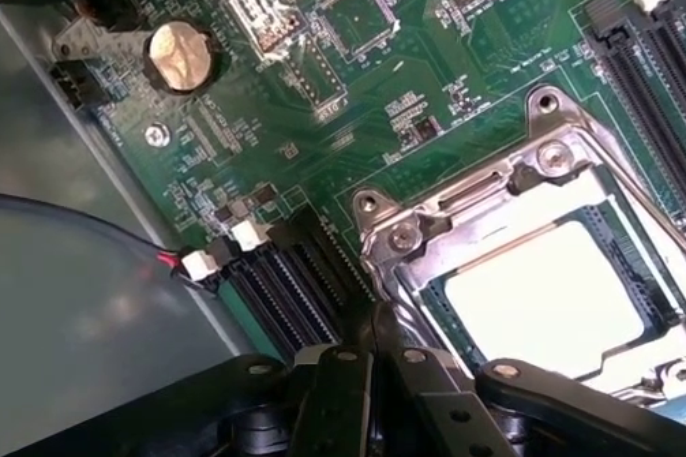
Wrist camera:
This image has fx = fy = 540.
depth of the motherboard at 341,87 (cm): 15
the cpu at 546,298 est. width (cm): 4
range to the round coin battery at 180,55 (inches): 6
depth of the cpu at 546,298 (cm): 15
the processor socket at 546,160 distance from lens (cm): 14
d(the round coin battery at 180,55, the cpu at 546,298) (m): 0.12
